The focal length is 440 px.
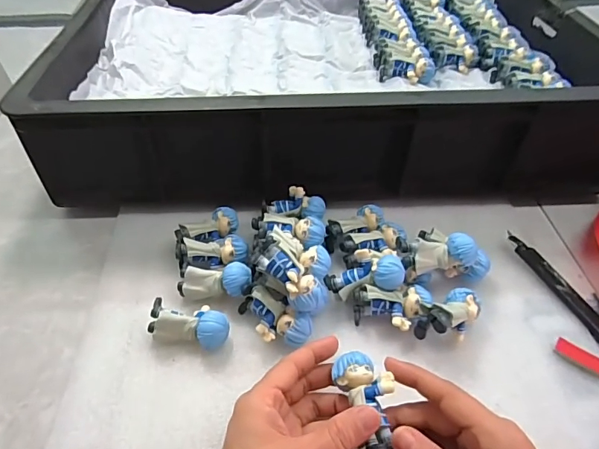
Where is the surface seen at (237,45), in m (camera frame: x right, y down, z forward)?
(-0.084, -0.239, 0.579)

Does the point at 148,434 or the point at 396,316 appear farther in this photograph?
the point at 396,316

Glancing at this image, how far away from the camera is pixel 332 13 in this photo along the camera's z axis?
2.156 ft

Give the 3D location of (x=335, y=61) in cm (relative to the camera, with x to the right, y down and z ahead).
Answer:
(4.6, -20.9, 56.2)

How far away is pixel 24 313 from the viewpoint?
1.206 ft

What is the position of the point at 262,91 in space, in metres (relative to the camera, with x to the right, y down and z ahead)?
(-0.043, -0.152, 0.498)

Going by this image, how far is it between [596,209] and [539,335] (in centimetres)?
18.1

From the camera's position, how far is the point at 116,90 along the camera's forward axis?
1.552ft

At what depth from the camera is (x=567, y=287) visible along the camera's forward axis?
1.251 feet

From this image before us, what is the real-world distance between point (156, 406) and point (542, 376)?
0.927ft

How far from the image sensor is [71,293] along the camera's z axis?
38.0 centimetres

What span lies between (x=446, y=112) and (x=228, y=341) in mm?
267

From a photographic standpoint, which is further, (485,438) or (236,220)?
(236,220)

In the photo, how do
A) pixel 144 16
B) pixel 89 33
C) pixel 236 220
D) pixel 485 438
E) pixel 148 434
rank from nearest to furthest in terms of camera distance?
1. pixel 485 438
2. pixel 148 434
3. pixel 236 220
4. pixel 89 33
5. pixel 144 16

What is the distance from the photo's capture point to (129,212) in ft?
1.474

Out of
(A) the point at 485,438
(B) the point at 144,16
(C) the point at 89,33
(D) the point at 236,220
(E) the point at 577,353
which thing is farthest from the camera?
(B) the point at 144,16

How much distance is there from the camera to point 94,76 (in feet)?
1.637

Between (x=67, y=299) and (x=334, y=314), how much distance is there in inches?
9.24

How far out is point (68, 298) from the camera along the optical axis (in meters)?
0.378

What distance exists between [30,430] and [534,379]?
365 millimetres

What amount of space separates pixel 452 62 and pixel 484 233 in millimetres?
230

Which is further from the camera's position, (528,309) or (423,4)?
(423,4)

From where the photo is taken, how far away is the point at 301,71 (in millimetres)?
536
